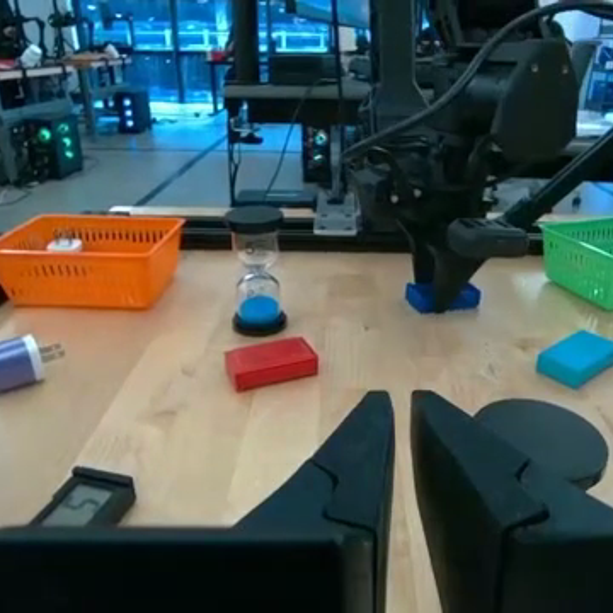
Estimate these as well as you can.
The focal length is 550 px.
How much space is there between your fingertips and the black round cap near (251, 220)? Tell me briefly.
Close to 334 mm.
